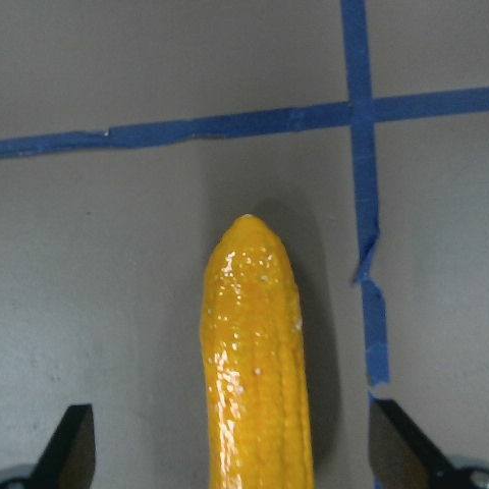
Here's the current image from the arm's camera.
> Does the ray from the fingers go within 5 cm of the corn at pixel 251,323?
Yes
